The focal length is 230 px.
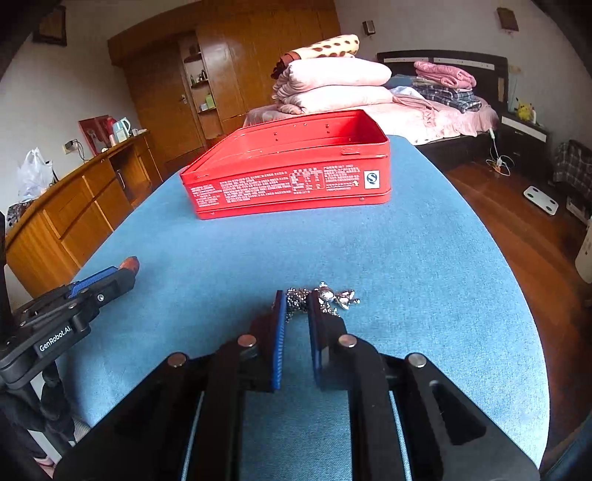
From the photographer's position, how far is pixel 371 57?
2.389 m

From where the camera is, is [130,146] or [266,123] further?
[130,146]

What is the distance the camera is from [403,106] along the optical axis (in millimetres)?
1076

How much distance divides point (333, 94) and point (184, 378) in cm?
130.4

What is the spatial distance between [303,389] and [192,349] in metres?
0.085

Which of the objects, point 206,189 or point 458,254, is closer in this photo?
point 458,254

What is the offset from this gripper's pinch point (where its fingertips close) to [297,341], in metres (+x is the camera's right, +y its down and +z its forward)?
(-0.001, 0.026, 0.006)

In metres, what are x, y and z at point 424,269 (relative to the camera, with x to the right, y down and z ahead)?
(0.099, 0.021, 0.156)

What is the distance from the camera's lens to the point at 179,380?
53 mm

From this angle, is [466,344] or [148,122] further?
[148,122]

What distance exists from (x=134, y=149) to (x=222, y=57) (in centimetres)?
209.6

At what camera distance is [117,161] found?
131.0 centimetres

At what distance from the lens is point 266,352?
7.3 centimetres

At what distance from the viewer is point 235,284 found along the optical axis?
0.184 m

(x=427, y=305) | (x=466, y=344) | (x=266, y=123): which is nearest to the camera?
(x=466, y=344)

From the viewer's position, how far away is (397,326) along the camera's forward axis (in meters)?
0.127

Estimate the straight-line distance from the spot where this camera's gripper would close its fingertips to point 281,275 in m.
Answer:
0.055

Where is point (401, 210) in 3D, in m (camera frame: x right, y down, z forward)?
(0.109, -0.034, 0.218)

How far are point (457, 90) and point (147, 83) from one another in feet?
13.710

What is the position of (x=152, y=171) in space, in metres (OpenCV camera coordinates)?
(-1.411, -0.700, 1.827)

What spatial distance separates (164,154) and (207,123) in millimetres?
980

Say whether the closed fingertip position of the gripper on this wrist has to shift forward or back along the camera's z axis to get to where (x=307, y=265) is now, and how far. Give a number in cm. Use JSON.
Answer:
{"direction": "forward", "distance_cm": 5.6}

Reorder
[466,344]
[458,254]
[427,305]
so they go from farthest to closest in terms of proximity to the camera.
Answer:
[458,254]
[427,305]
[466,344]

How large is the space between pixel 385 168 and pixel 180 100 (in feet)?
13.295

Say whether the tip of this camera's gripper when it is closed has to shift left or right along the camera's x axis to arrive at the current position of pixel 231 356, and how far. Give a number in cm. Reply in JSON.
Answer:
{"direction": "left", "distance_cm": 2.2}

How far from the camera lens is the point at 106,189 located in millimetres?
926

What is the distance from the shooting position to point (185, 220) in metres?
0.297
